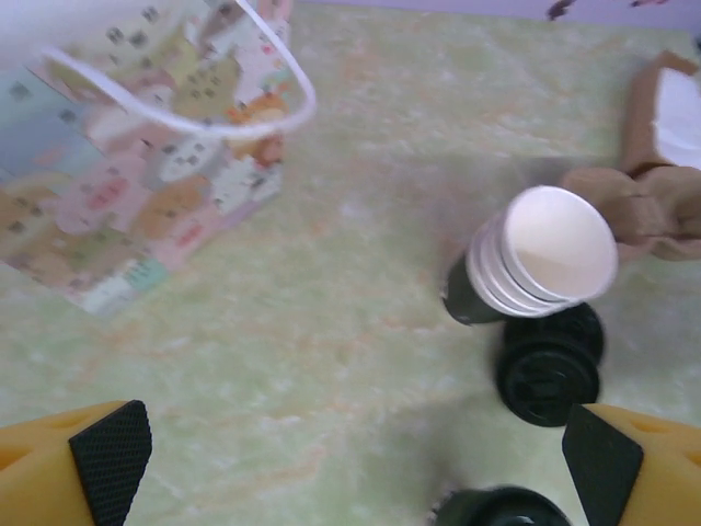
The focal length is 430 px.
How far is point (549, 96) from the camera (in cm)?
59.1
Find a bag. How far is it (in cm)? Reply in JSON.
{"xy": [142, 130], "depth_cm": 23.8}
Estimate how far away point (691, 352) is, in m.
0.49
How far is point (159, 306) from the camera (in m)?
0.39
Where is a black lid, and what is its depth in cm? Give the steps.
Location: (546, 373)
Endpoints: (547, 335), (547, 426)
Apparent size = 426 - 335 = 91 px
True size ≈ 8.3 cm
Distance = focal length · true size / apparent size = 430 · 8.3 / 91 = 39.2 cm
